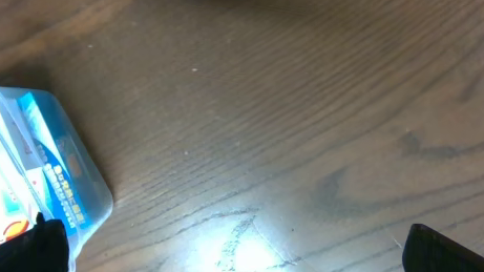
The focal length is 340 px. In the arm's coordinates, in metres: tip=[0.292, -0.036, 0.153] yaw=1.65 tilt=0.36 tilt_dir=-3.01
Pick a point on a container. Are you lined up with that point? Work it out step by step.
Container: at (5, 168)
Where the gripper would land: (241, 157)
Error right in the picture ≈ -0.143 m
Error up in the picture ≈ 0.001 m
Picture right, in the arm's axes = (cos(yaw), sin(yaw)) = (cos(1.65), sin(1.65)) = (-0.079, 0.997)
Picture up, in the arm's axes = (-sin(yaw), cos(yaw)) = (-0.997, -0.079)
Move = error right × picture right + error up × picture up = -0.143 × (-0.079, 0.997) + 0.001 × (-0.997, -0.079) = (0.010, -0.143) m
New position = tip + move = (0.292, -0.036) + (0.010, -0.143) = (0.302, -0.179) m
Distance to move = √(0.010² + (-0.143)²) = 0.143 m
Lined up (within 0.02 m)? 0.143 ≥ 0.02, so no
